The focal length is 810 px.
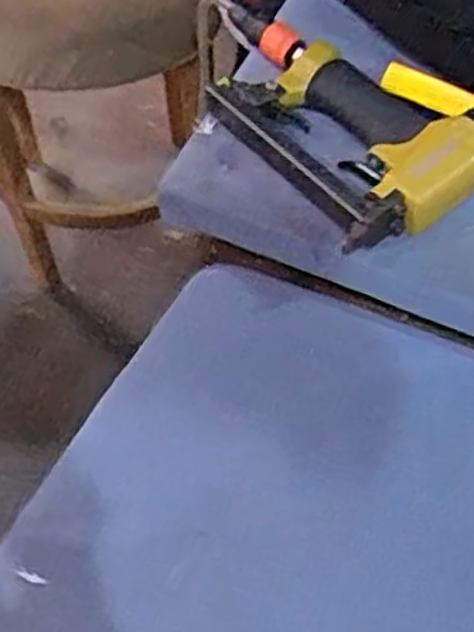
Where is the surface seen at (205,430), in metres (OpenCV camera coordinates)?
(-0.021, 0.078, 0.554)

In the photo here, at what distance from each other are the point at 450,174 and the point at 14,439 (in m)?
1.14

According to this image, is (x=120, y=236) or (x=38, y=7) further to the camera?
(x=120, y=236)

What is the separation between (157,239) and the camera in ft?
5.14

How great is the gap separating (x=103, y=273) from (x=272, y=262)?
995 mm

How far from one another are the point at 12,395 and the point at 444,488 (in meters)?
1.15

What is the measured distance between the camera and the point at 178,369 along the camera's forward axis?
575mm

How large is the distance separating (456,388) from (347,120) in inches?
8.64

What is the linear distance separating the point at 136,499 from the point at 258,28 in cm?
39.3

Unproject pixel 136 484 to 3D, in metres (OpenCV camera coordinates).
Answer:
(-0.066, 0.110, 0.529)

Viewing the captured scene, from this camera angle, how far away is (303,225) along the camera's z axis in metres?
0.60

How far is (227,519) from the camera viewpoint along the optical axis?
0.52m

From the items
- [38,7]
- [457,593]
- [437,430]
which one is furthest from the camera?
[38,7]

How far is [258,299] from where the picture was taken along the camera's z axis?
23.93 inches

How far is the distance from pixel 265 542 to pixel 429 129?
31.0 cm

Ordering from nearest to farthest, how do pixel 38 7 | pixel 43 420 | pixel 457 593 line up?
pixel 457 593 → pixel 38 7 → pixel 43 420

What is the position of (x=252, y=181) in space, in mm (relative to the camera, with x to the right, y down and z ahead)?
(12, -99, 621)

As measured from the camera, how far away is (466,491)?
527mm

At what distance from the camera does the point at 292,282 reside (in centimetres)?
62.2

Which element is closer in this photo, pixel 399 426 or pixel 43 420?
pixel 399 426

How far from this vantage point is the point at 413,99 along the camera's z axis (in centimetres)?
62.0

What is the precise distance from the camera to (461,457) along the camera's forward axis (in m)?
0.54

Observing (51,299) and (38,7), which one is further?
(51,299)
